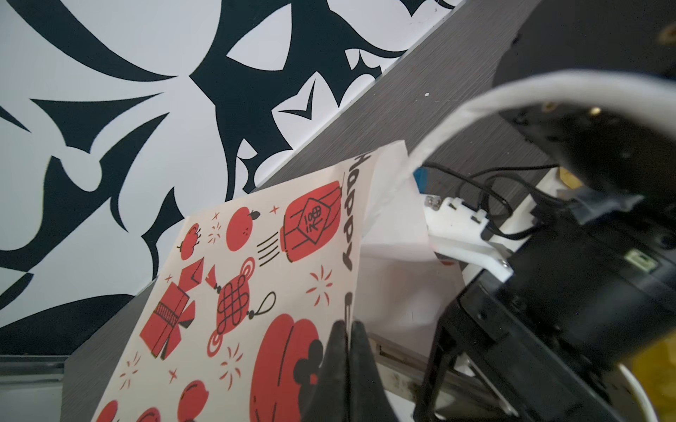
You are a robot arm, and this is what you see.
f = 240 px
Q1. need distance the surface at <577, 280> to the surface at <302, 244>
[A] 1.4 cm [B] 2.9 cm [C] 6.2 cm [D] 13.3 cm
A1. D

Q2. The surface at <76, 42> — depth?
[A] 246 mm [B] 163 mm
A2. A

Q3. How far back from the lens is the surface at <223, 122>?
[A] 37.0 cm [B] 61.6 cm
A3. A

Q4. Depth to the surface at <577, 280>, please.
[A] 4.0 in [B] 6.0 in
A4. A

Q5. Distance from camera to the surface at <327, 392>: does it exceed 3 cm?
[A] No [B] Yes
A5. B

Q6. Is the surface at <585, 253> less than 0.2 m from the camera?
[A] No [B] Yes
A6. B

